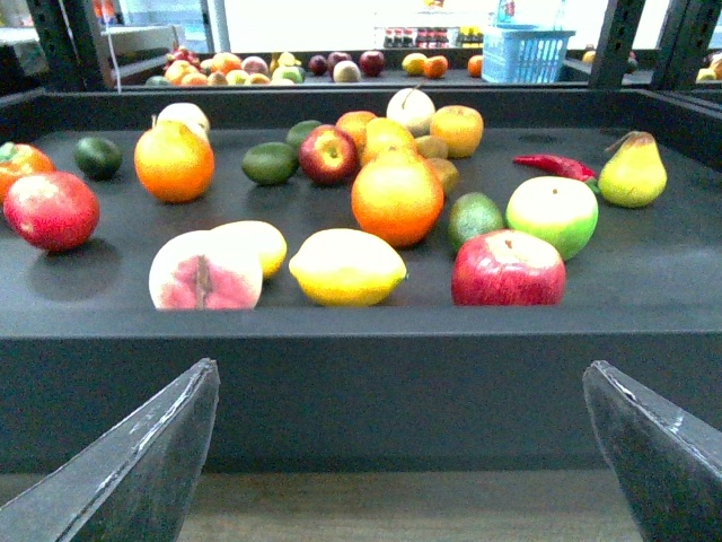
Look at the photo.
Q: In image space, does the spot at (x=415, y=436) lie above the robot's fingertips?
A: No.
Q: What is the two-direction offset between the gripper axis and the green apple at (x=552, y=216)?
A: Right by 6.5 in; down by 3.4 in.
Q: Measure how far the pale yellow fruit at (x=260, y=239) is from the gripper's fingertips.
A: Approx. 12.0 in.
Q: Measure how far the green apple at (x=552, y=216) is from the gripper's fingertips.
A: Approx. 14.0 in.
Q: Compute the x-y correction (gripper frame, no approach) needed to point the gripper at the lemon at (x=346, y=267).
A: Left by 0.8 in; down by 3.5 in.
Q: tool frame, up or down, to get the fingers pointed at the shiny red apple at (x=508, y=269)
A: Down.
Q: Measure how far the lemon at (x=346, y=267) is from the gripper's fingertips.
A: Approx. 9.1 in.
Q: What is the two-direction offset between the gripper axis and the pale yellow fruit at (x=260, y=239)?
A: Left by 3.8 in; down by 3.8 in.
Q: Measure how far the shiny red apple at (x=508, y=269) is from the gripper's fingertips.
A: Approx. 8.8 in.
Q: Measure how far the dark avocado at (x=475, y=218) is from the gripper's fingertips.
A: Approx. 13.9 in.
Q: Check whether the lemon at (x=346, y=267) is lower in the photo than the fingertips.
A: No.
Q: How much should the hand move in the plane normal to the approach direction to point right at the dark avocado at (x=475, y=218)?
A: Right by 3.9 in; down by 3.8 in.
